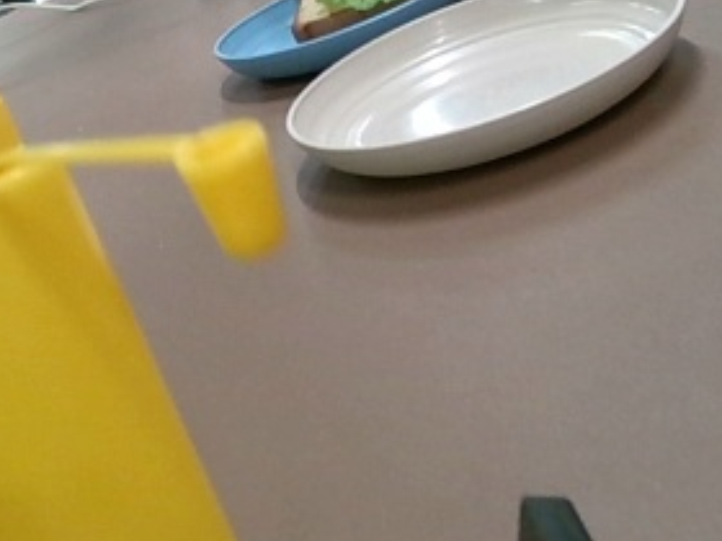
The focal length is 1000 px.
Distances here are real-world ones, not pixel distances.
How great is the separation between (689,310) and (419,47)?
0.984 ft

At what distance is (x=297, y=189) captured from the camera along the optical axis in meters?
0.484

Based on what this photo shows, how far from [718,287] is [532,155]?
0.138m

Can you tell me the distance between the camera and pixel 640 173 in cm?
37.5

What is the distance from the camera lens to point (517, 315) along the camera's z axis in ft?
1.059

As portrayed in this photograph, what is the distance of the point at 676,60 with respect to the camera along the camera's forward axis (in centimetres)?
45.7

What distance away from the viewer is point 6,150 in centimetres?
13.4

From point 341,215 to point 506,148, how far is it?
7.9 cm

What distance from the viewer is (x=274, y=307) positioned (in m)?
0.385

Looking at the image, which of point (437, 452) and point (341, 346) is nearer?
point (437, 452)

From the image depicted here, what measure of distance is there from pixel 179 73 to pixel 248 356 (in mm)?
488

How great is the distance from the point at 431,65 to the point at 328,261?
18.3 cm

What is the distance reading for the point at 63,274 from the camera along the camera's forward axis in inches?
5.28

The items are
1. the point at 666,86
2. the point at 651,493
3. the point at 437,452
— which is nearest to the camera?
the point at 651,493

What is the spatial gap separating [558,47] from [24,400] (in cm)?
42.2

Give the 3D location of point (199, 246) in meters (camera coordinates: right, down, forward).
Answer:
(-0.076, -0.012, 0.466)

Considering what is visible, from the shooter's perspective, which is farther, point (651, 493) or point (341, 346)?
point (341, 346)

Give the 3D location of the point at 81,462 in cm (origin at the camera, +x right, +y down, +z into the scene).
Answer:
(-3.8, 2.6, 13.7)

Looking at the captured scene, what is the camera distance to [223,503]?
0.293 m

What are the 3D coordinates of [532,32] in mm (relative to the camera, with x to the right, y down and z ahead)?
(92, -128, 530)

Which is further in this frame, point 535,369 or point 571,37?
point 571,37

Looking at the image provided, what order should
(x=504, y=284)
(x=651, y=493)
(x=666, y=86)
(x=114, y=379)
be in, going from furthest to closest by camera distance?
1. (x=666, y=86)
2. (x=504, y=284)
3. (x=651, y=493)
4. (x=114, y=379)

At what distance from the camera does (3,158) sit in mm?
132
